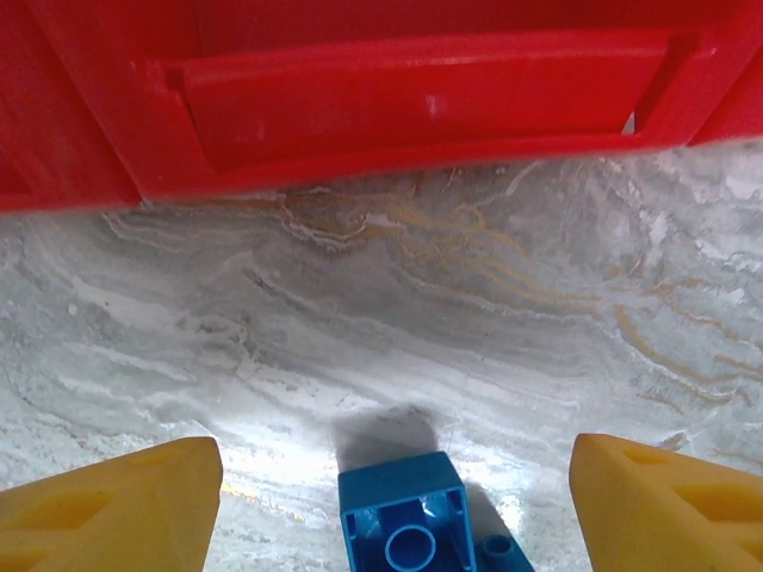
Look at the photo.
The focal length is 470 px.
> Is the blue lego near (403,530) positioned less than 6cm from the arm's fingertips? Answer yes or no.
yes
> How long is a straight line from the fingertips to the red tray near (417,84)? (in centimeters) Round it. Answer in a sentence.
Distance is 7cm.
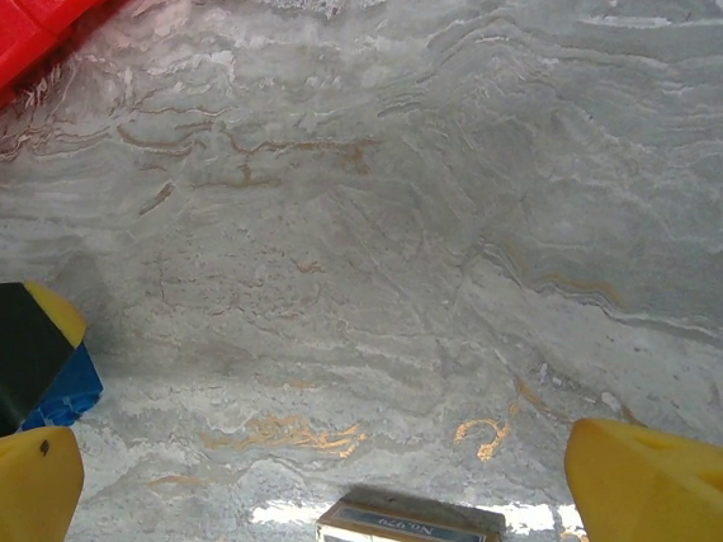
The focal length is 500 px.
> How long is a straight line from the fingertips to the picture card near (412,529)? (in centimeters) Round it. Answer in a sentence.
Distance is 10cm.
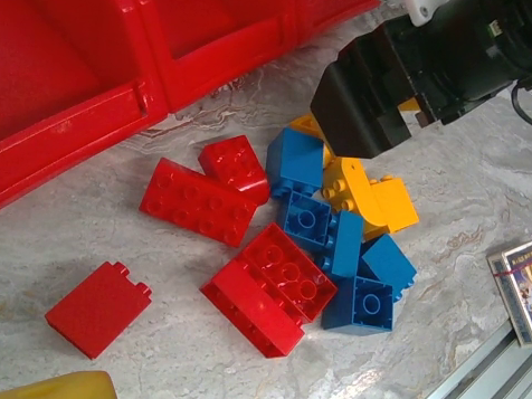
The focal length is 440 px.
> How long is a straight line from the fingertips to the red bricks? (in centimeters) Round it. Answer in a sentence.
Distance is 19cm.
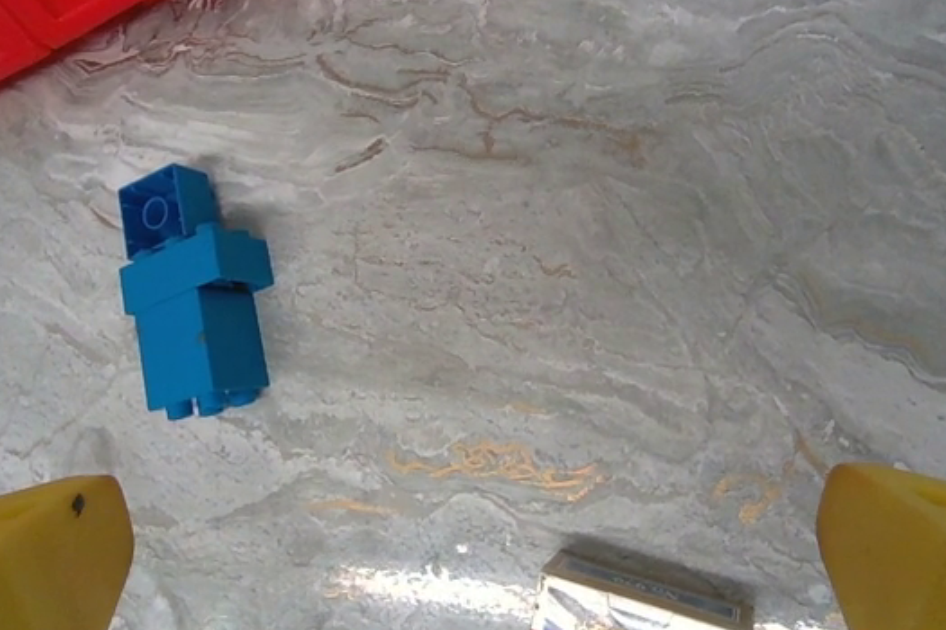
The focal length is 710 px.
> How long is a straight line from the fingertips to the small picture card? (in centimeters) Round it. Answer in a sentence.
Distance is 13cm.
